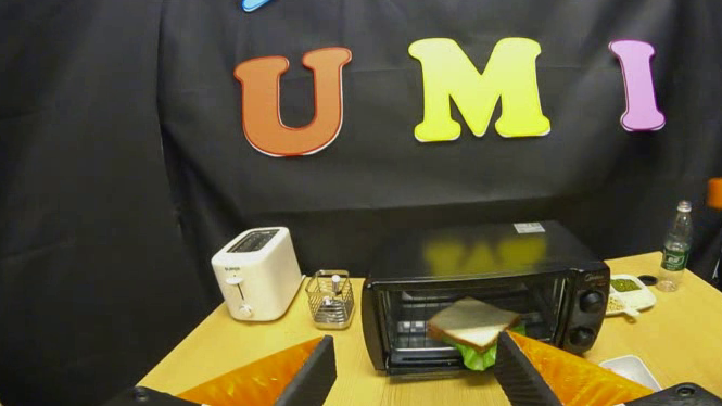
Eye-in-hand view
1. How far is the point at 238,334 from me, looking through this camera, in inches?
roughly 22.2 in
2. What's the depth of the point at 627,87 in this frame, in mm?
roughly 617 mm
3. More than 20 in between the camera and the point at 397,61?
yes
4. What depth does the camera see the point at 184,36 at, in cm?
roughly 74.9 cm
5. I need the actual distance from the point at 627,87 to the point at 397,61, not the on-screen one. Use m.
roughly 0.577 m
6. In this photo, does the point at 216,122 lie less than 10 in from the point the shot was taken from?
no
